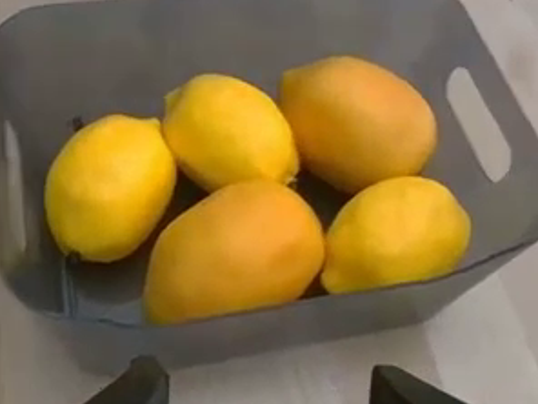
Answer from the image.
The z-distance from the camera to the yellow lemon at pixel (402, 226) is 228 mm.
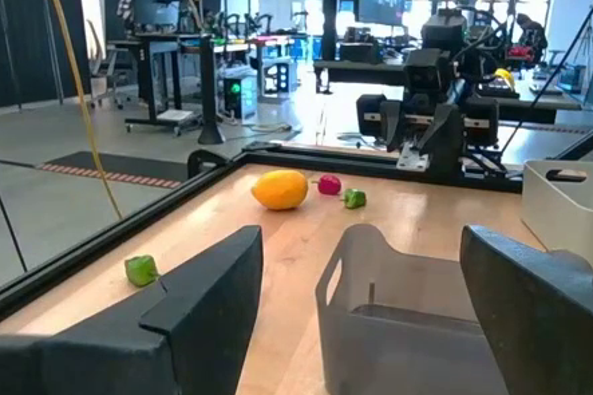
The z-distance from the camera to the yellow lemon at pixel (281, 188) is 607 mm.
